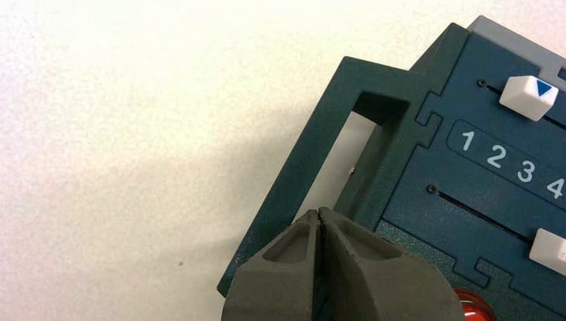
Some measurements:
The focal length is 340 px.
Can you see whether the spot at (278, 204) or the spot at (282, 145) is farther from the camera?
The spot at (282, 145).
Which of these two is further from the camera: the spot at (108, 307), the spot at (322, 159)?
The spot at (108, 307).
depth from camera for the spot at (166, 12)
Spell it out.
Twenty-four centimetres.
